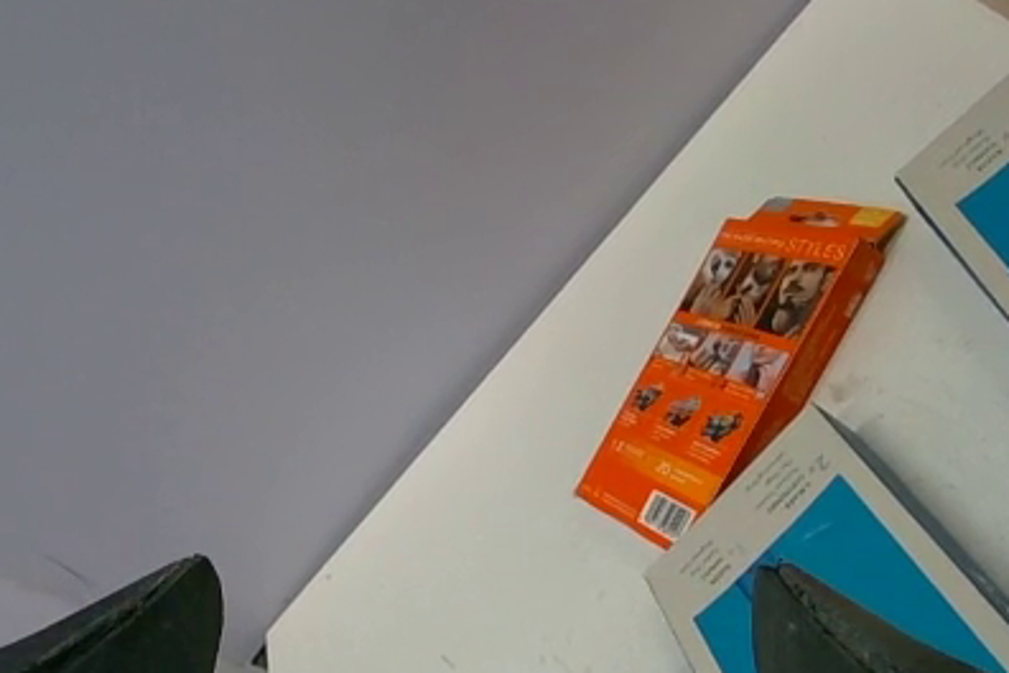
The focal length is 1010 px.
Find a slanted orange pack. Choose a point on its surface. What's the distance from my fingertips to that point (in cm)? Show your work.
Where the fingertips would meet: pixel (488, 578), depth ≈ 14.9 cm
Slanted orange pack: pixel (768, 309), depth ≈ 49.2 cm
Forward = object depth - fingertip depth = 49.2 - 14.9 = 34.3 cm
Right of the fingertips ≈ 12.6 cm
Down from the fingertips ≈ -9.2 cm
Straight-line distance = √(forward² + right² + down²) = √(34.3² + 12.6² + (-9.2)²) = 37.7 cm
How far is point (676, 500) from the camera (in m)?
0.487
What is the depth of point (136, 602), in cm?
12.1
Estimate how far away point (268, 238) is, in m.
0.628
